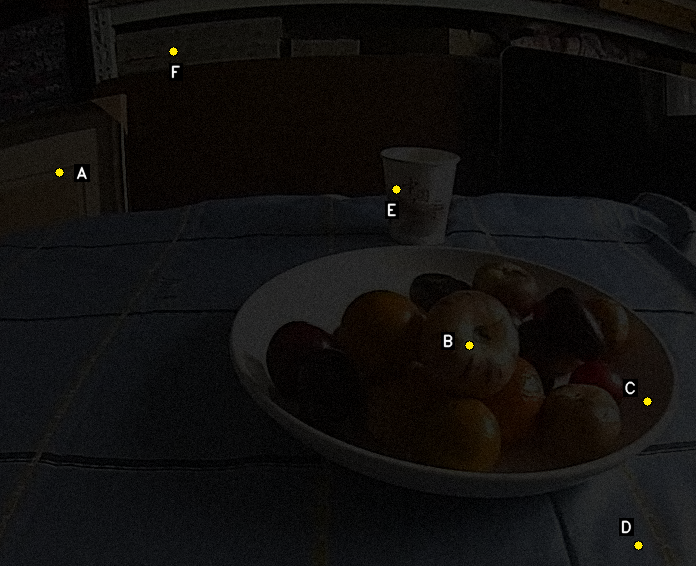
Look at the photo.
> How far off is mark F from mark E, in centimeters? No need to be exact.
100
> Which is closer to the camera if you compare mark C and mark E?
mark C
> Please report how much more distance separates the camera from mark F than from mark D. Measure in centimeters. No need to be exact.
106
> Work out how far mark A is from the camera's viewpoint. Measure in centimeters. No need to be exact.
123
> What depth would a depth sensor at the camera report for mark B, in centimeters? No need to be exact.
23
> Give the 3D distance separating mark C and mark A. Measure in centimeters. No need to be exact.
131
